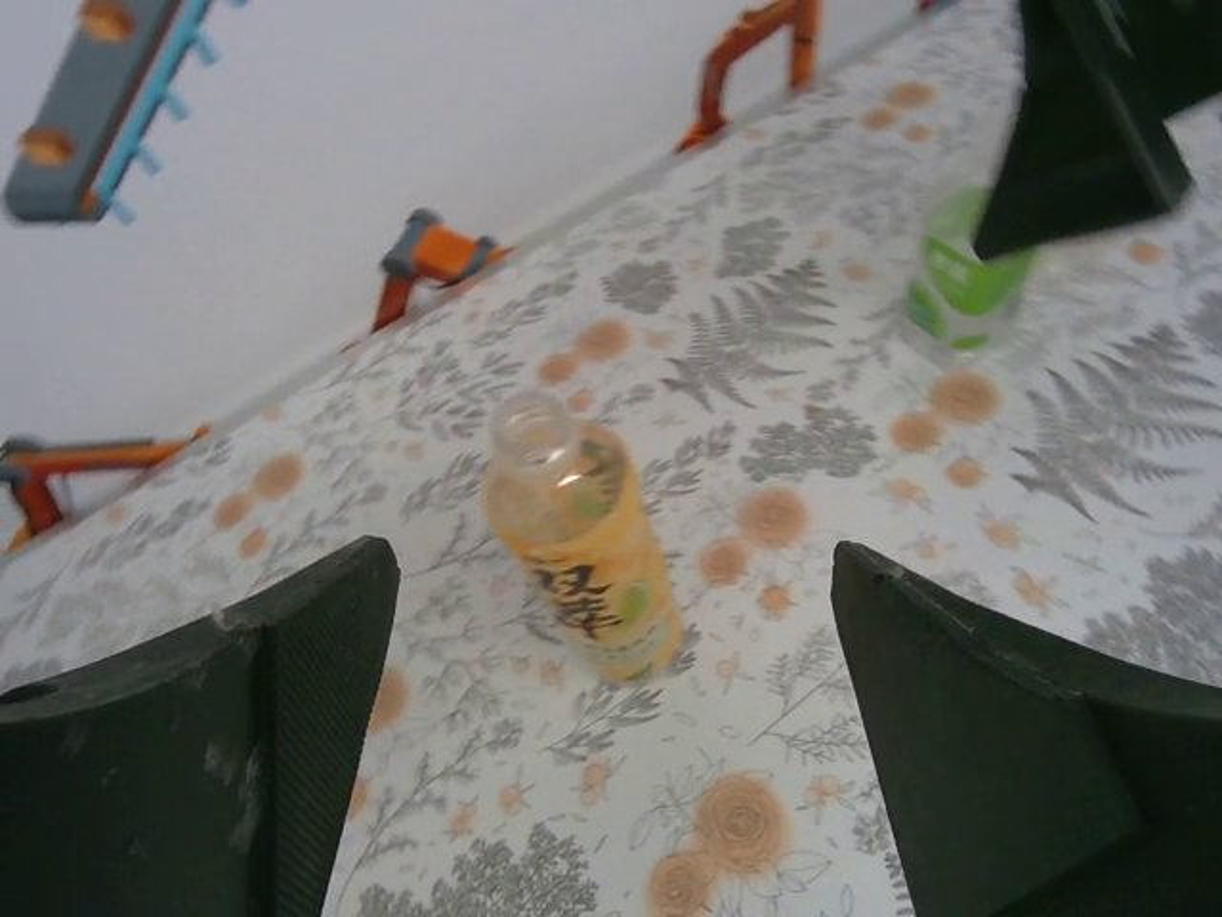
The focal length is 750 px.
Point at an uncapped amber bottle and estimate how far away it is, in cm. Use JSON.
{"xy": [579, 558], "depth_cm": 29.0}
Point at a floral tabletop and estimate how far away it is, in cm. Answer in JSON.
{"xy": [764, 803], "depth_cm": 37.2}
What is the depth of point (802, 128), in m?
0.65
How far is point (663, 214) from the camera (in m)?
0.63
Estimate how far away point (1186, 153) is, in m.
0.54
